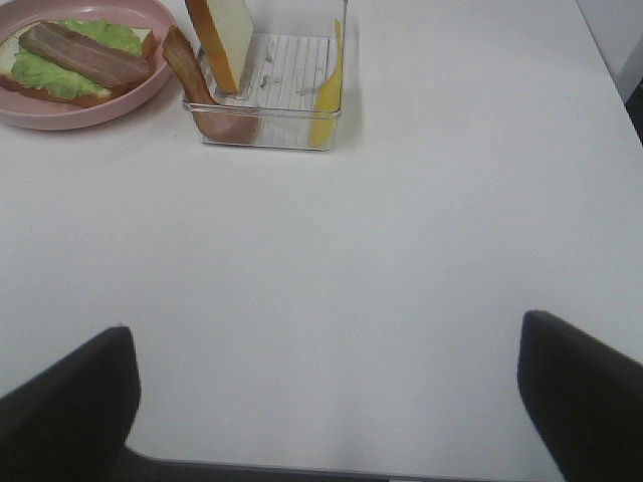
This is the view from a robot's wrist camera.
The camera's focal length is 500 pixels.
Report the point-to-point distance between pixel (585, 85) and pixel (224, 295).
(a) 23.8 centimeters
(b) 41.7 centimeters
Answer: (b) 41.7 centimeters
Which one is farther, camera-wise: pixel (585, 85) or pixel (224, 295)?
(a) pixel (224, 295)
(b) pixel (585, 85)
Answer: (b) pixel (585, 85)
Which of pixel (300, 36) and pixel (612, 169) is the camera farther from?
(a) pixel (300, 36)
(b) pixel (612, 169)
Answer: (a) pixel (300, 36)
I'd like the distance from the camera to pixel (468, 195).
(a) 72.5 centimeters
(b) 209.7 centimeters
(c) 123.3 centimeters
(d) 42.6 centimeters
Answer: (d) 42.6 centimeters
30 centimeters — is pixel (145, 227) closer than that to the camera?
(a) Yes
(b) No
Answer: (b) No
